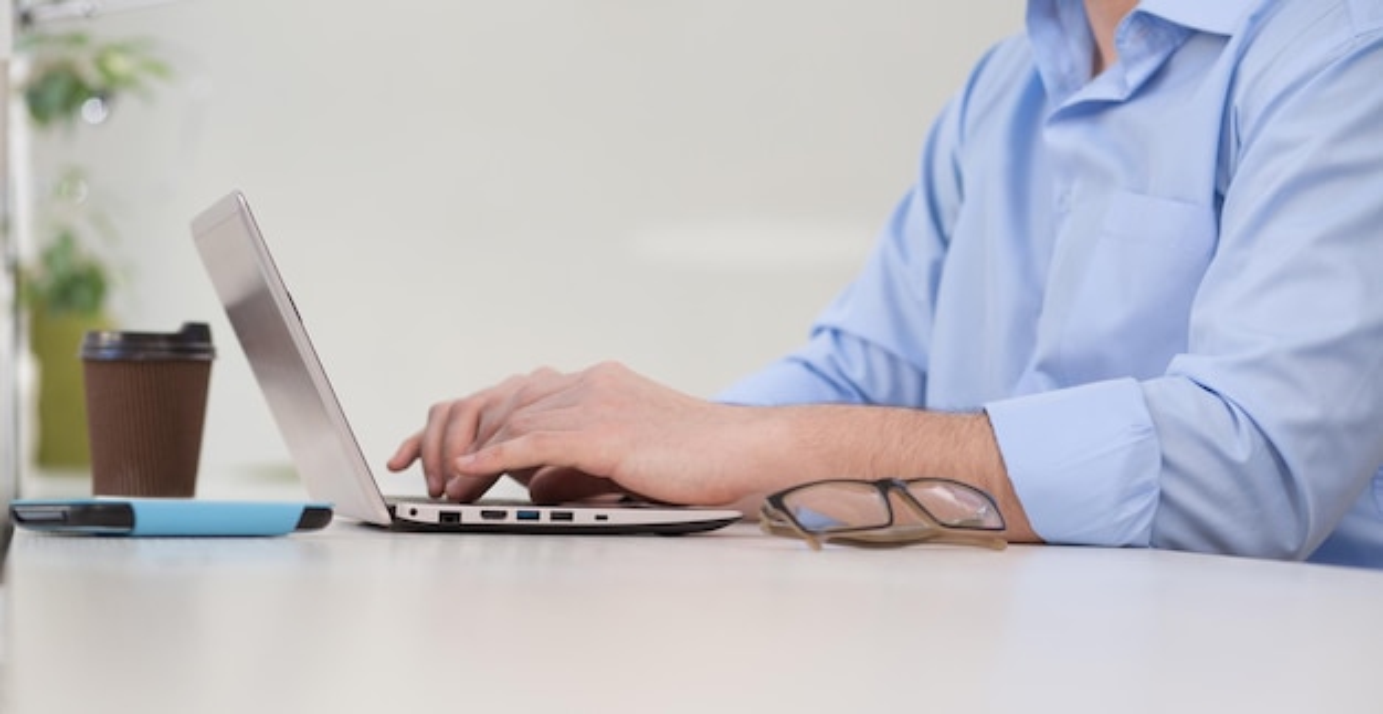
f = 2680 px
- From this vantage point, how far off is the silver laptop seen at (x=330, y=423) in feet?
- approximately 5 feet
- how far away is the brown paper coffee cup seen at (x=146, y=410) from the camera in this shot
(in feet)
- approximately 6 feet
- Could you estimate how far the eyeglasses seen at (x=882, y=513) is from the camera in feet?
- approximately 5 feet
- What distance is the shirt cuff seen at (x=1083, y=463) from the camera at in feet?
- approximately 6 feet
- The coffee cup lid seen at (x=151, y=343) and the surface at (x=1021, y=286): which one is nearer to the camera?
- the coffee cup lid seen at (x=151, y=343)
- Please report the distance between the lens and the surface at (x=663, y=469). (in feet)
- approximately 5 feet
- Is the surface at (x=1187, y=498) out past 3 feet from the camera? True or false?
- true
- Quick one: depth of the surface at (x=1322, y=275) in feet?
- approximately 6 feet
